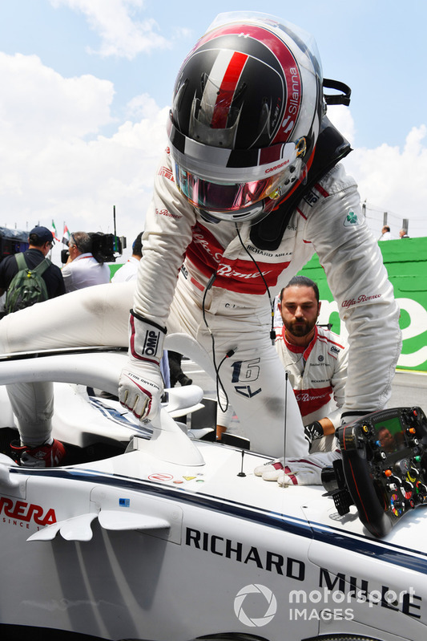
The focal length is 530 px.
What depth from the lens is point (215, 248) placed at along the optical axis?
6.64 feet

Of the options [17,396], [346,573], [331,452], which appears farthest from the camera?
[17,396]

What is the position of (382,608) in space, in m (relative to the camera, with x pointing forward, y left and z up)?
(1.17, -0.37, -0.63)

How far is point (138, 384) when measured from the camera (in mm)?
1800

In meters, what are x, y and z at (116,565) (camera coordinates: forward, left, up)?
(1.51, 0.28, -0.69)

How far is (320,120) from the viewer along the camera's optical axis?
1.75 metres

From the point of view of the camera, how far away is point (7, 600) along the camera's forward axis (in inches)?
65.7

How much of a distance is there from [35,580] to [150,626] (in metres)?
0.40

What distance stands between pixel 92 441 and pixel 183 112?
1464 millimetres

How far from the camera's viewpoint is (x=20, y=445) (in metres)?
2.36

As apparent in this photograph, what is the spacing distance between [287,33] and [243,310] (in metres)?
1.02

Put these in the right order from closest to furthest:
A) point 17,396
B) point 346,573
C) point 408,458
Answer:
point 346,573 → point 408,458 → point 17,396

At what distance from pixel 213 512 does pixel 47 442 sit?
45.7 inches

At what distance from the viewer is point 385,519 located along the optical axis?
1273mm

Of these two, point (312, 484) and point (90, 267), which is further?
point (90, 267)

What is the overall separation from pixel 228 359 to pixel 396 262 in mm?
6189

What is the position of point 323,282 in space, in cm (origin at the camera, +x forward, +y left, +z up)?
(827, -171, 59)

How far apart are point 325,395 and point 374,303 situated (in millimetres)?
1472

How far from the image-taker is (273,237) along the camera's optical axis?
1872 millimetres

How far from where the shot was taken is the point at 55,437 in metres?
2.46

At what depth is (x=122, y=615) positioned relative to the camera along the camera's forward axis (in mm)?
1508

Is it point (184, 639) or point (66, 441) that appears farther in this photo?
point (66, 441)

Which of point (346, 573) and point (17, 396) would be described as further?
point (17, 396)
